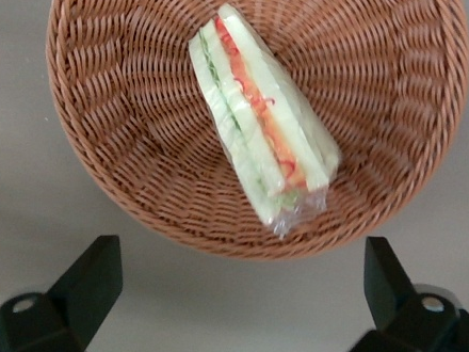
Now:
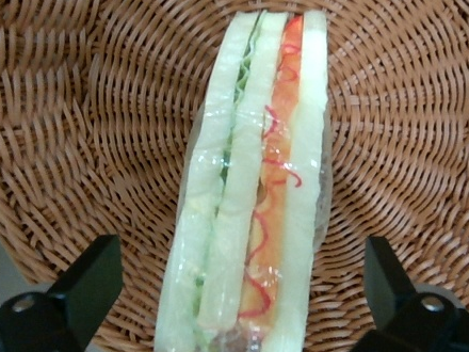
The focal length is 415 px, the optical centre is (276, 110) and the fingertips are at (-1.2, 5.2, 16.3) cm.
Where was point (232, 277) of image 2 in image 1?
[271, 167]
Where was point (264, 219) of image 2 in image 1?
[268, 131]
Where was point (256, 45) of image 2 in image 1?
[208, 50]
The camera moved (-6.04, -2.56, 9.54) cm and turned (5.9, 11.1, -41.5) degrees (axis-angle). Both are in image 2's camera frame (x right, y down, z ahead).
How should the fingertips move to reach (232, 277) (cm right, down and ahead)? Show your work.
In image 1: (271, 167)
Lens distortion: small
With the camera's turn undone = (271, 167) rotated by (-5.9, -11.1, 41.5) degrees = (141, 163)
Shift in y = 163 - 277 = -114 px
Pixels from centre = 163 - 110 = 53 px
Depth = (focal length * move down - pixels from centre * move ahead) / shift = (415 * (-2.56) - 53 * 9.54) / (-114) = (-1062.4 - 505.62) / (-114) = -1568.02 / (-114) = 13.8 cm
Right of the camera = (x - centre x) * depth / focal length = (232 - 276) * 13.8 / 415 = -1.5 cm
Down from the camera = (y - centre y) * depth / focal length = (277 - 110) * 13.8 / 415 = 5.6 cm
Offset = (right, down, depth) - fingertips = (-1.5, 5.6, 13.8) - (-1.2, 5.2, 16.3) = (-0.3, 0.4, -2.5) cm
Between the fingers? maybe
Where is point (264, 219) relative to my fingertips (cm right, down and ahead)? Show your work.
In image 1: (268, 131)
Lens distortion: small
With the camera's turn undone = (268, 131) rotated by (-5.9, -11.1, 41.5) degrees = (165, 132)
Shift in x = 165 - 264 = -99 px
Pixels from centre = 165 - 276 = -111 px
Depth = (focal length * move right - pixels from centre * move ahead) / shift = (415 * (-6.04) - (-111) * 9.54) / (-99) = (-2506.6 - (-1058.94)) / (-99) = -1447.66 / (-99) = 14.6 cm
Right of the camera = (x - centre x) * depth / focal length = (264 - 276) * 14.6 / 415 = -0.4 cm
Down from the camera = (y - centre y) * depth / focal length = (219 - 110) * 14.6 / 415 = 3.8 cm
Offset = (right, down, depth) - fingertips = (-0.4, 3.8, 14.6) - (-1.2, 5.2, 16.3) = (0.8, -1.4, -1.7) cm
Between the fingers? maybe
